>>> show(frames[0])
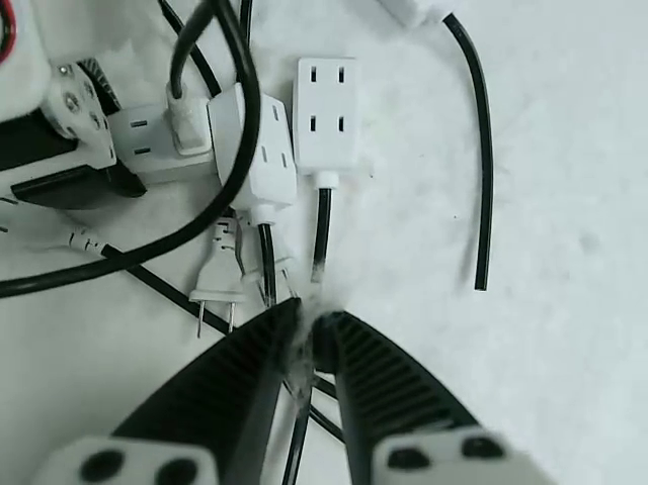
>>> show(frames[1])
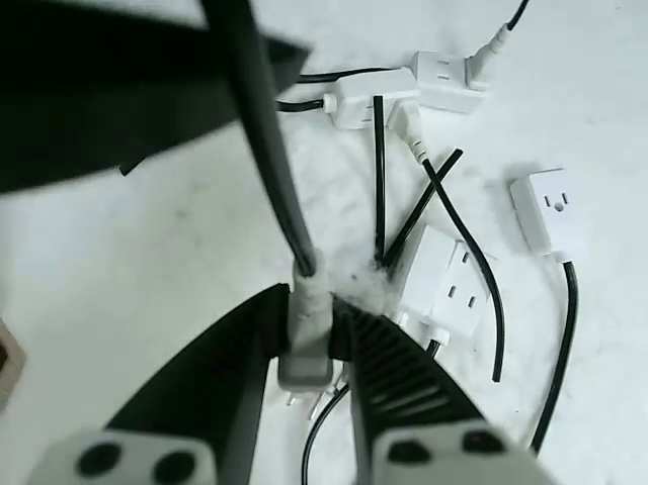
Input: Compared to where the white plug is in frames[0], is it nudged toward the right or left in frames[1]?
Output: right
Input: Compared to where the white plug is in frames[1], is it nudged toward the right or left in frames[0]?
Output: left
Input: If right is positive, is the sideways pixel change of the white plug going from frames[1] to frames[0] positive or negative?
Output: negative
